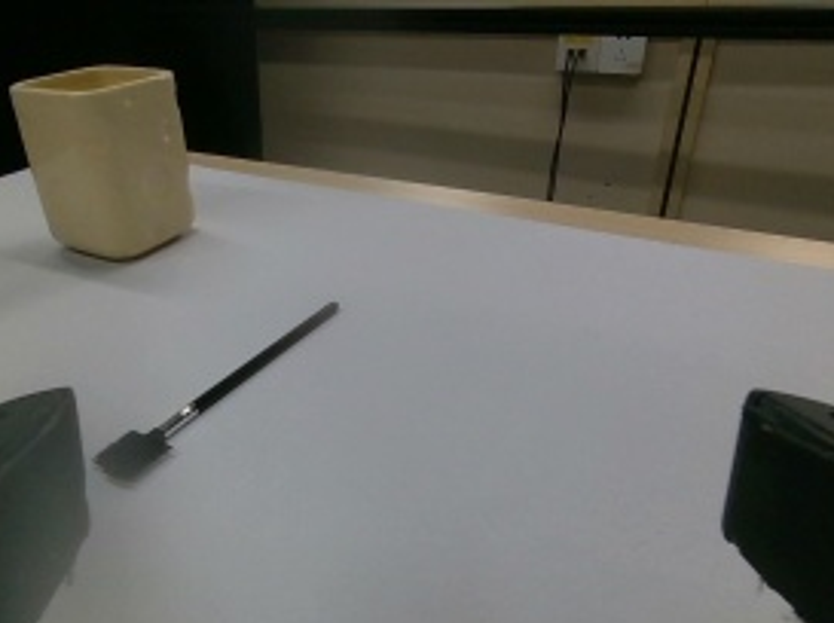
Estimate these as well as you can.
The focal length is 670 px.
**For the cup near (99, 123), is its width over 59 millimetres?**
yep

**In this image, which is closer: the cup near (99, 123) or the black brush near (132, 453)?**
the black brush

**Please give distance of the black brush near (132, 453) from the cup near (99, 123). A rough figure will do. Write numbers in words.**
two hundred twenty-five millimetres

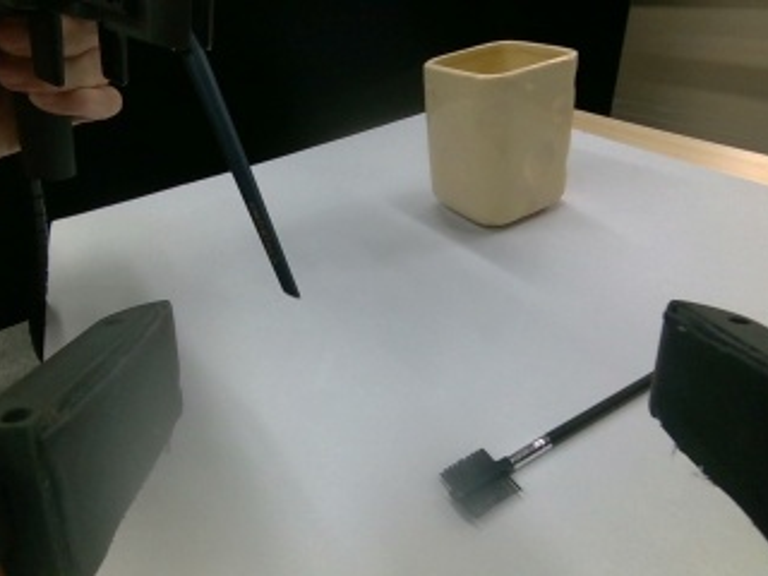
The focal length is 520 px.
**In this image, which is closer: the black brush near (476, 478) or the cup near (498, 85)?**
the black brush

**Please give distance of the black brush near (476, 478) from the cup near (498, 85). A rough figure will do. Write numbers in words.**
two hundred twenty-nine millimetres

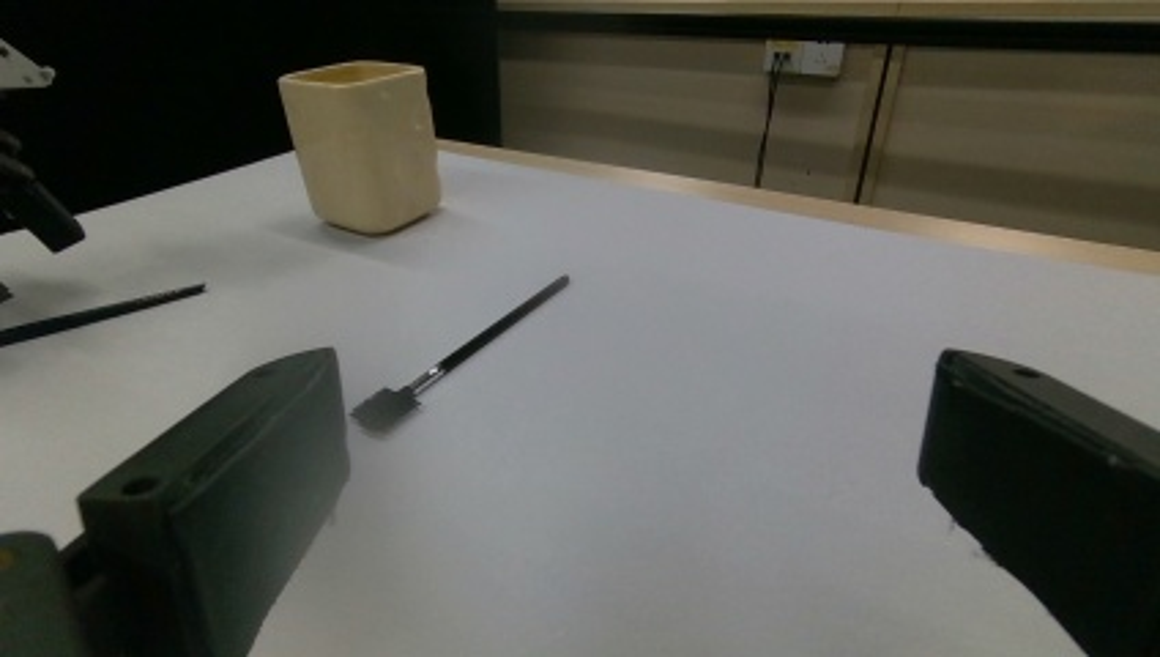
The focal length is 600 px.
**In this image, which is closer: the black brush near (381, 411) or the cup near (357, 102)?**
the black brush

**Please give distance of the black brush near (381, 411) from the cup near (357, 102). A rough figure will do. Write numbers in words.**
two hundred thirty millimetres

